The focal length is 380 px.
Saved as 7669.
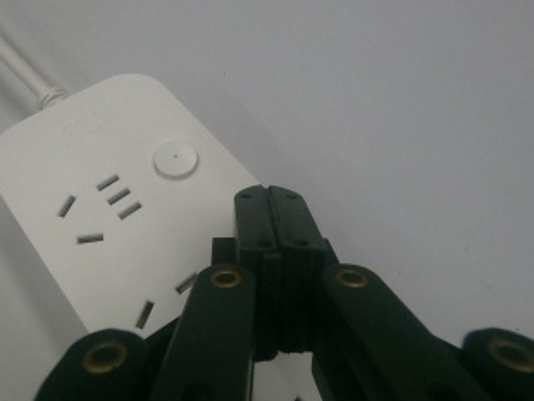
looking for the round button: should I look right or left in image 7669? left
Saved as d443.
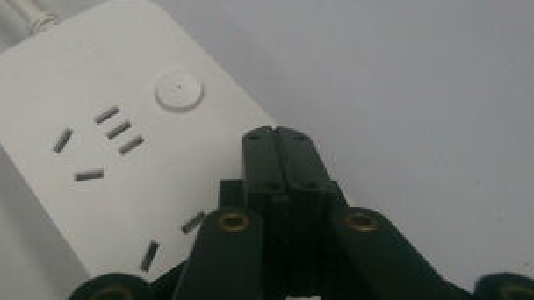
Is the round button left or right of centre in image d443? left
